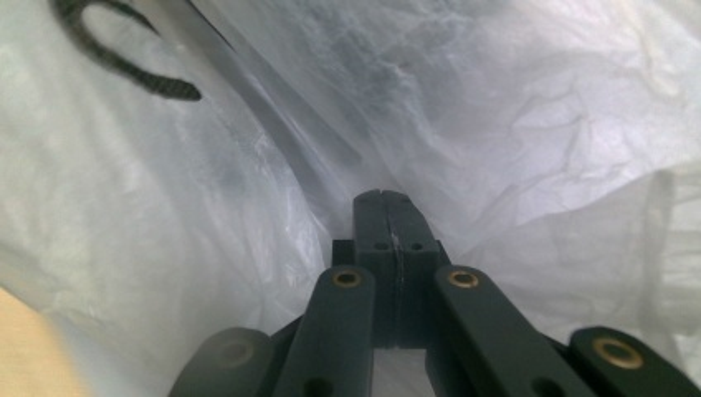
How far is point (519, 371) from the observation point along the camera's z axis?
1.93 inches

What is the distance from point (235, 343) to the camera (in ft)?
0.183

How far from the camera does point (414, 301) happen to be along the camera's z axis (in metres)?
0.079

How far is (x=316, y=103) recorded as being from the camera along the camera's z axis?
15.7 centimetres

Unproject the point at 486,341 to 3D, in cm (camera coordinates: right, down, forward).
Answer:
(2.1, 2.2, 5.5)

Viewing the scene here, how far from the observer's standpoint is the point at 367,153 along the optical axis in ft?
0.513

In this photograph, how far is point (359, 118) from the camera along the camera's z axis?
6.22 inches

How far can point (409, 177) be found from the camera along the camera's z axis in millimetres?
156

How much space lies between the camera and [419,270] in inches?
3.11

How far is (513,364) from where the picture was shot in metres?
0.050

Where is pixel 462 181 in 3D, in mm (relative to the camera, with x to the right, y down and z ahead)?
(49, -8, 156)

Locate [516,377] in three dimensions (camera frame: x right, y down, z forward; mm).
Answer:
(23, 24, 48)

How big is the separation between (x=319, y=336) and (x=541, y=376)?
0.104 ft
